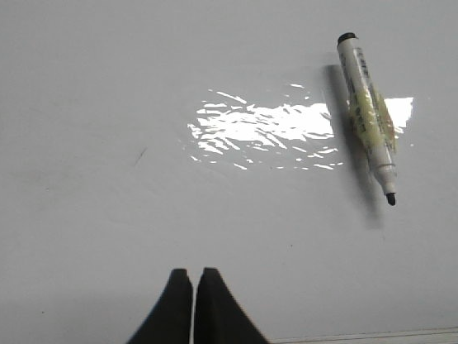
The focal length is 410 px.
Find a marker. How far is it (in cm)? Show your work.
Location: (369, 112)
Edge pixels: (340, 36), (395, 186)
Size in pixels = sqrt((395 - 340)^2 + (186 - 36)^2) = 160 px
Actual size: about 11.6 cm
Distance = focal length * actual size / size in pixels = 410 * 11.6 / 160 = 29.7 cm
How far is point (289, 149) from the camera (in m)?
0.292
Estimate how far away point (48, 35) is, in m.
0.323
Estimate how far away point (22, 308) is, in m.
0.249
